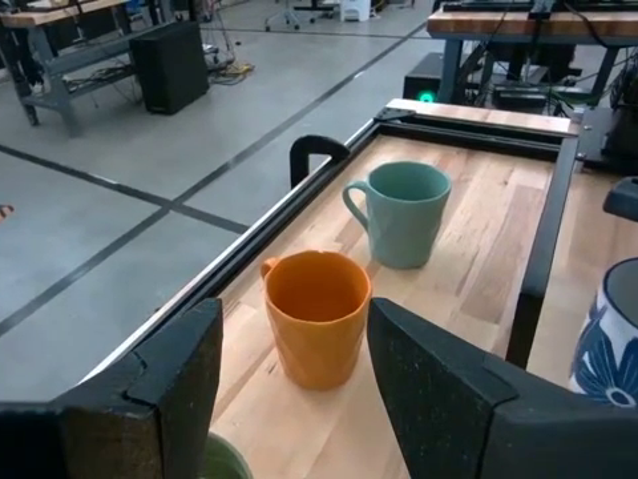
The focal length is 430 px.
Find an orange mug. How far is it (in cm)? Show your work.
Position in the image: (317, 281)
Endpoints: (313, 252), (329, 388)
Apparent size = √((329 - 313)² + (388 - 252)²) = 137 px
True size ≈ 11.9 cm
Depth = focal length × true size / apparent size = 430 × 11.9 / 137 = 37.4 cm
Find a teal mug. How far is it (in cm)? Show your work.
Position in the image: (406, 188)
Endpoints: (376, 260), (404, 163)
Apparent size = √((404 - 376)² + (260 - 163)²) = 101 px
True size ≈ 11.7 cm
Depth = focal length × true size / apparent size = 430 × 11.7 / 101 = 49.8 cm
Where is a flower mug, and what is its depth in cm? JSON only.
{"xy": [626, 374], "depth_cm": 23.4}
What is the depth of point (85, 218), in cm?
236.2
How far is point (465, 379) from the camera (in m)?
0.07
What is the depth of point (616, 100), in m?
0.59
